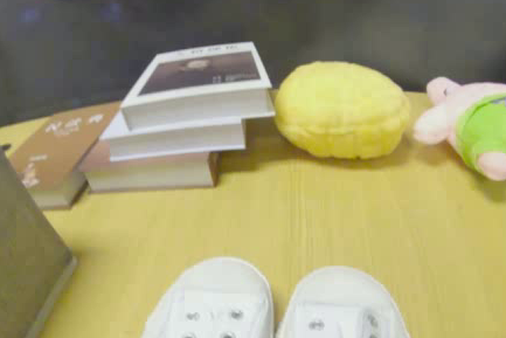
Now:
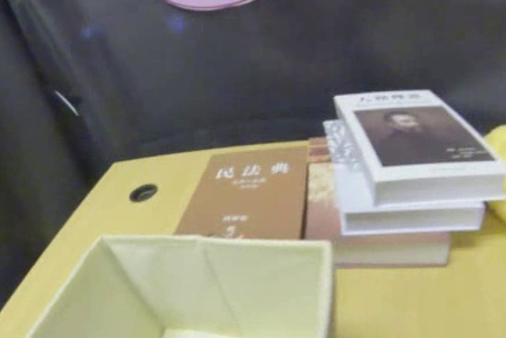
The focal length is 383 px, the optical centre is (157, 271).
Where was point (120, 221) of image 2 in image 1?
out of view
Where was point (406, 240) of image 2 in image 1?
[164, 162]
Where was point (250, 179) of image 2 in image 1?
[68, 129]
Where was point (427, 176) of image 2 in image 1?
[174, 97]
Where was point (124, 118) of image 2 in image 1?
[4, 91]
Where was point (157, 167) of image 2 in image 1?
[20, 130]
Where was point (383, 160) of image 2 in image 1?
[143, 91]
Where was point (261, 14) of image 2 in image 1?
out of view
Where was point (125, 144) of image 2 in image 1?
[4, 113]
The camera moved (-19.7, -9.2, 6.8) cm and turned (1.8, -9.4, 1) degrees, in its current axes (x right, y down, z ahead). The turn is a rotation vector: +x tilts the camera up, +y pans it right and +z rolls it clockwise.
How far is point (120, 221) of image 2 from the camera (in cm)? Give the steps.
Match in image 1: out of view, so can't triangulate
Depth ~ 68.6 cm
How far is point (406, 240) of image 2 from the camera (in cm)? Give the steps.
Match in image 1: (164, 162)
Lens distortion: too large to triangulate
Depth ~ 35.7 cm
